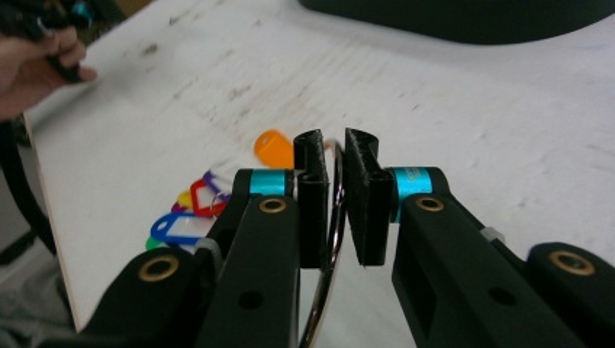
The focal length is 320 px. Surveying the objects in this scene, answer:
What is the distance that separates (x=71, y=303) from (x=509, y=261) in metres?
0.231

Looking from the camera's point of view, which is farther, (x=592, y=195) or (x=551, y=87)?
(x=551, y=87)

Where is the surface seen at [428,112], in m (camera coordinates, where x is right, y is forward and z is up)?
(0.071, 0.184, 0.037)

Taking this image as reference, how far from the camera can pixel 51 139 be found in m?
0.335

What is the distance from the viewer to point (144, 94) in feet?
1.065

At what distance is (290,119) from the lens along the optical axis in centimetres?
22.2

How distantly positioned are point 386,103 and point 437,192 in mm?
125

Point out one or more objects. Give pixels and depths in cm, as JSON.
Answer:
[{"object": "orange tag", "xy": [273, 150], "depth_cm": 20.2}]

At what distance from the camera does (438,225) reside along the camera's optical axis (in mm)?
69

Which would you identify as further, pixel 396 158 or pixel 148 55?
pixel 148 55

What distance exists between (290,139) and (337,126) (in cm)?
3.2

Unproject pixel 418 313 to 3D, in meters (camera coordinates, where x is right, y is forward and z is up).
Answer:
(0.025, 0.071, -0.031)

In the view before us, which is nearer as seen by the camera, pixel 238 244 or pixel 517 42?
pixel 238 244

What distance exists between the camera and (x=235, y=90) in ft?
0.886

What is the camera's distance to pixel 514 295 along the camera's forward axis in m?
0.052

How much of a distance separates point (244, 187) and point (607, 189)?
14.6 centimetres

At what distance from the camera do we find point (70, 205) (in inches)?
9.89

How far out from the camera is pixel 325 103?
22.0 cm
